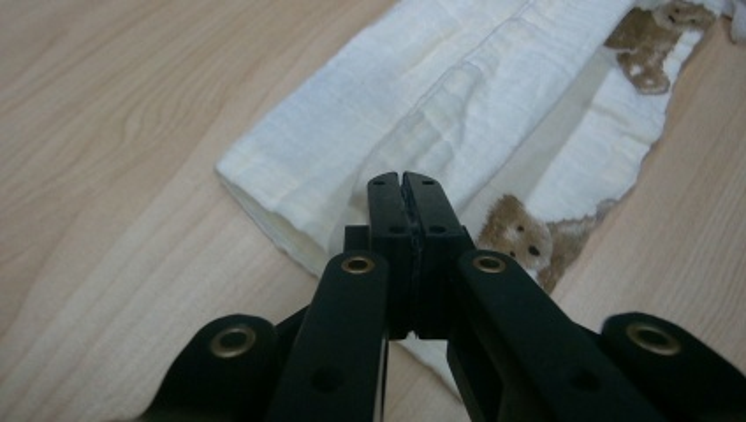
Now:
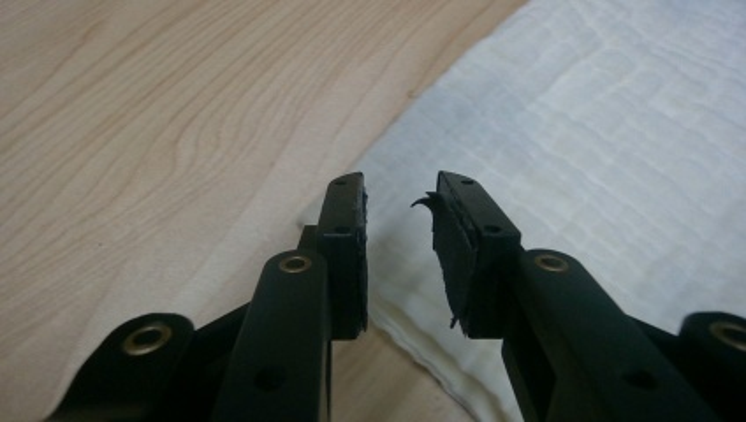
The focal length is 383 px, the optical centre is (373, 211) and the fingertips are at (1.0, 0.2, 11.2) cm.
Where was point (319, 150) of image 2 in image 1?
[240, 121]
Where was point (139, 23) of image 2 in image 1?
[97, 30]
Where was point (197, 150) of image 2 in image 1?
[142, 125]
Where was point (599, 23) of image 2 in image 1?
[458, 12]
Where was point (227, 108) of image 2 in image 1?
[168, 92]
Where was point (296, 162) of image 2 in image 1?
[222, 132]
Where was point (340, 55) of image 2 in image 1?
[261, 49]
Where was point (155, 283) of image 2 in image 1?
[104, 228]
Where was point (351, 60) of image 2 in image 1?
[270, 53]
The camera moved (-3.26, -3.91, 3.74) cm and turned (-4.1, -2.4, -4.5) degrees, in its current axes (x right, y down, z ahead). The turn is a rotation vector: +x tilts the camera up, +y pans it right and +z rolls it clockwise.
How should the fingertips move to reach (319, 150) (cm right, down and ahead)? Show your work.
In image 1: (240, 121)
Lens distortion: small
Without the rotation = (240, 121) rotated by (4.1, 2.4, 4.5) degrees = (264, 83)
Disparity in y = 83 − 150 = -67 px
Pixels from centre = 83 − 211 = -128 px
Depth = (focal length × move down − pixels from centre × move ahead) ÷ disparity = (383 × (-3.91) − (-128) × 3.74) ÷ (-67) = (-1497.53 − (-478.72)) ÷ (-67) = -1018.81 ÷ (-67) = 15.2 cm
Right of the camera = (x − centre x) × depth ÷ focal length = (319 − 373) × 15.2 ÷ 383 = -2.1 cm
Down from the camera = (y − centre y) × depth ÷ focal length = (150 − 211) × 15.2 ÷ 383 = -2.4 cm
From the fingertips = (right, down, depth) − fingertips = (-2.1, -2.4, 15.2) − (1.0, 0.2, 11.2) = (-3.1, -2.6, 4.0) cm
Would closing now pinch that exact spot? no
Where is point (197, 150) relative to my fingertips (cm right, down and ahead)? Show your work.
In image 1: (142, 125)
Lens distortion: small
Without the rotation = (142, 125) rotated by (4.1, 2.4, 4.5) degrees = (167, 81)
Disparity in y = 81 − 150 = -69 px
Pixels from centre = 81 − 211 = -130 px
Depth = (focal length × move down − pixels from centre × move ahead) ÷ disparity = (383 × (-3.91) − (-130) × 3.74) ÷ (-69) = (-1497.53 − (-486.2)) ÷ (-69) = -1011.33 ÷ (-69) = 14.7 cm
Right of the camera = (x − centre x) × depth ÷ focal length = (197 − 373) × 14.7 ÷ 383 = -6.8 cm
Down from the camera = (y − centre y) × depth ÷ focal length = (150 − 211) × 14.7 ÷ 383 = -2.3 cm
From the fingertips = (right, down, depth) − fingertips = (-6.8, -2.3, 14.7) − (1.0, 0.2, 11.2) = (-7.8, -2.5, 3.5) cm
Would closing now pinch that exact spot? no
